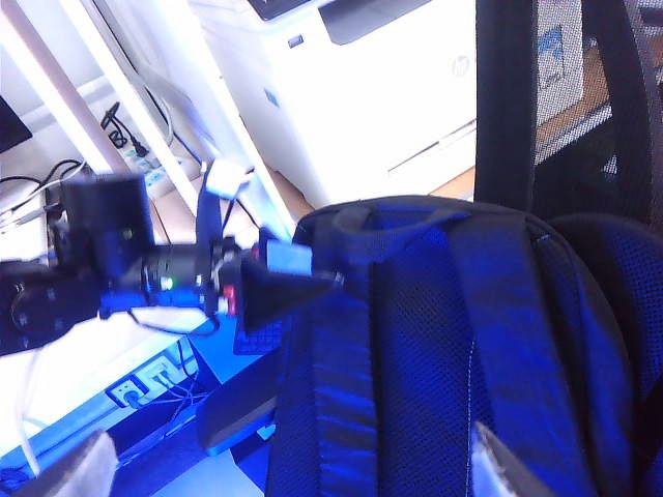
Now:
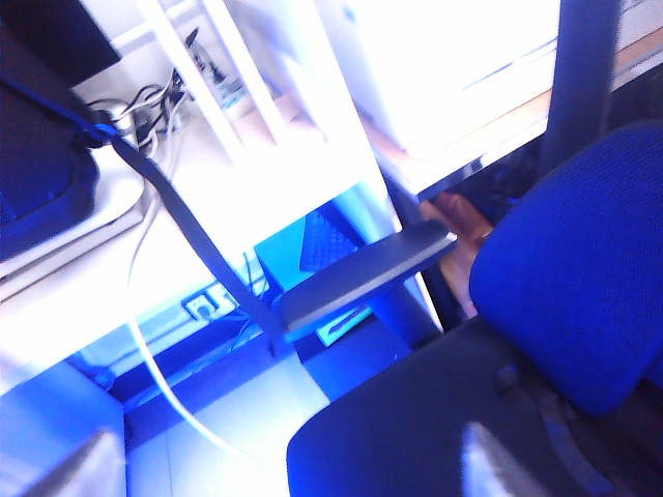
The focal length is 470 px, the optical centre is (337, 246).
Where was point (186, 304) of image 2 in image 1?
[111, 391]
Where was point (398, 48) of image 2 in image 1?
[320, 129]
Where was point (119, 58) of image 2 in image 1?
[31, 134]
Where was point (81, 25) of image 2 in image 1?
out of view
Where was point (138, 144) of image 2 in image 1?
[47, 225]
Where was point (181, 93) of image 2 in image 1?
hidden
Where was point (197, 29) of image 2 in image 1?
[118, 103]
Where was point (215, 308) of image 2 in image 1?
[144, 392]
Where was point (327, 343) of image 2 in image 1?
[264, 435]
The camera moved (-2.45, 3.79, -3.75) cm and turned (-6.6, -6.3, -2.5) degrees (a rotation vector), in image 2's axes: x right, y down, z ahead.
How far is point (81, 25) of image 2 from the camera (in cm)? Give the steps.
Match in image 1: out of view, so can't triangulate
Depth: about 82.3 cm
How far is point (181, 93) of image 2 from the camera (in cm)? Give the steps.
Match in image 1: hidden, so can't triangulate
Depth: about 94.8 cm
